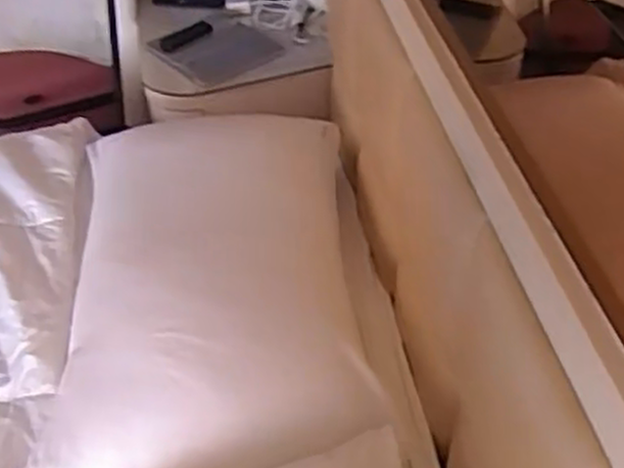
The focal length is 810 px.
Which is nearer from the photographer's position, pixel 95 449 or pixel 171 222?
pixel 95 449

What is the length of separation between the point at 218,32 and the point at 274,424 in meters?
1.108

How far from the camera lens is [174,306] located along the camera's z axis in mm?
1107

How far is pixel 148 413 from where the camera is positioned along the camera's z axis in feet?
3.445

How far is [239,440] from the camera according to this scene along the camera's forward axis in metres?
1.030

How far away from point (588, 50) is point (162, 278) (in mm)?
1573

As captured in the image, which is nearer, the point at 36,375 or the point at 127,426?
the point at 127,426

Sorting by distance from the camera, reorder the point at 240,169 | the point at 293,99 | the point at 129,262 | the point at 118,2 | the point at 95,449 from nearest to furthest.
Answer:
the point at 95,449, the point at 129,262, the point at 240,169, the point at 293,99, the point at 118,2

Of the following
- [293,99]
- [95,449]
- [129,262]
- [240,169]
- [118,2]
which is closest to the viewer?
[95,449]

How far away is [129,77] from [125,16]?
17.8 cm

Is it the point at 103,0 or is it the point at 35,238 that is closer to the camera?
the point at 35,238

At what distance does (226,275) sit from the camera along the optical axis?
3.759 feet

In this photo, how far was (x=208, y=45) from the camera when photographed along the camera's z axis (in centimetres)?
183.7

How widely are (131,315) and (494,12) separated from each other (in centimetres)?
116.3

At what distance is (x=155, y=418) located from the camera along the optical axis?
1.047 meters

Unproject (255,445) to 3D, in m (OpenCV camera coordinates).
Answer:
(-0.071, 0.266, 1.031)

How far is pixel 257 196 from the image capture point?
48.90 inches

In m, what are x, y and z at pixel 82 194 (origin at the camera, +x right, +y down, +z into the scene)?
(-0.412, -0.071, 1.462)

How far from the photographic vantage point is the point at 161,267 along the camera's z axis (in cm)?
114.3

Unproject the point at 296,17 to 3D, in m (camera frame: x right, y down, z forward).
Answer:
(-0.036, -0.504, 1.873)

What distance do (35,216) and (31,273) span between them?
6.30 inches

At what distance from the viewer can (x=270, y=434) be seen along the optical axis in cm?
103.5

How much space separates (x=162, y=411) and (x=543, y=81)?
888 millimetres
